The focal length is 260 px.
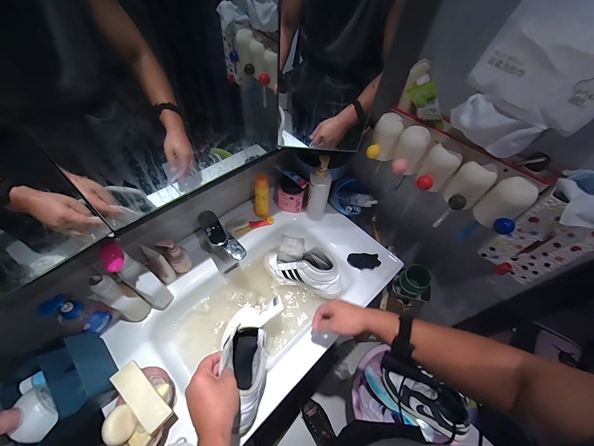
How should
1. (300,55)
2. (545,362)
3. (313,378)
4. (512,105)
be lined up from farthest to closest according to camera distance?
(313,378) > (300,55) > (512,105) > (545,362)

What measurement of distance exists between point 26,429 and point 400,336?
0.699m

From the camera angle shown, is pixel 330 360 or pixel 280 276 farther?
pixel 330 360

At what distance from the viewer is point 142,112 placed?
0.908 metres

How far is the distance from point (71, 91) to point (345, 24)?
0.905 m

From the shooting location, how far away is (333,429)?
46.50 inches

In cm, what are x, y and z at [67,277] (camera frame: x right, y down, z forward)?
(-53.6, 12.8, 59.9)

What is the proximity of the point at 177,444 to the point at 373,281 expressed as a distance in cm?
61.9

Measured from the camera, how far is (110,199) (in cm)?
68.9

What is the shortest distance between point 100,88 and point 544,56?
1063mm

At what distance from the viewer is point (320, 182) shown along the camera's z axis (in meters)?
0.765

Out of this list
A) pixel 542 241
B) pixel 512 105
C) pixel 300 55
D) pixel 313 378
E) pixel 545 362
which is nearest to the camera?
pixel 545 362

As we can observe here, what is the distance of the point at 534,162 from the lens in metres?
0.487

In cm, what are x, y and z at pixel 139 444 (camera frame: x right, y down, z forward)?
(-30.3, 42.6, 49.4)

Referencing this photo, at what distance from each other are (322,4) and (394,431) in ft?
4.251

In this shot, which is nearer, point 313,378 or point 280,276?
point 280,276

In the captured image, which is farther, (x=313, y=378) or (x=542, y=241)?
(x=313, y=378)

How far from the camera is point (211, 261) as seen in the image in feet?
2.578

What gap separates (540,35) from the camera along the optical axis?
36.8cm

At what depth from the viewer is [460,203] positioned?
0.561 metres

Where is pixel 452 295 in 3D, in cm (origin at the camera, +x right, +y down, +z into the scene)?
(57.7, 27.0, 95.1)

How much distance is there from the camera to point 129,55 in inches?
31.36

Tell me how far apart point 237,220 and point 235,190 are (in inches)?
4.01
